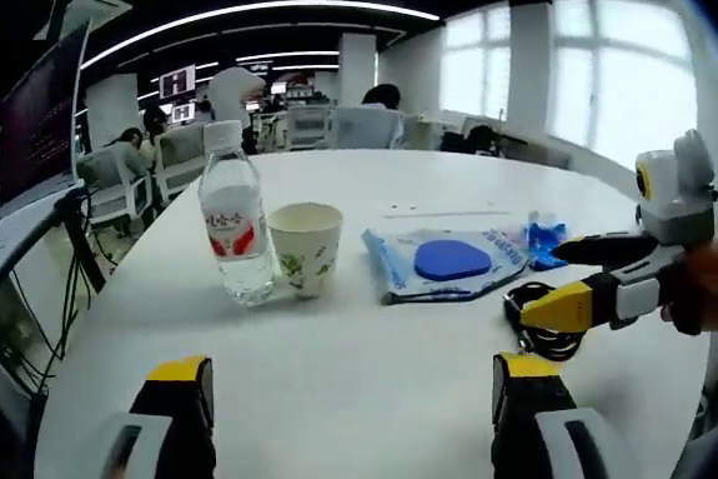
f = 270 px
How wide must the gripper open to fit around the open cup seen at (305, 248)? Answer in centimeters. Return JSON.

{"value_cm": 5.8}

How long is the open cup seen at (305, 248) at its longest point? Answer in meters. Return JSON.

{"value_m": 0.097}

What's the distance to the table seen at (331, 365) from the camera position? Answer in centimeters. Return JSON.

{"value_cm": 20.0}

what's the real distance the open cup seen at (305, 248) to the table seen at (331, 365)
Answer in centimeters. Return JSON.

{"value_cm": 10.2}

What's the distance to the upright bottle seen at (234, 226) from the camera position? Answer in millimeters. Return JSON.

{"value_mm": 204}

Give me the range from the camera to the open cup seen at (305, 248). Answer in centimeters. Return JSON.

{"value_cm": 23.0}

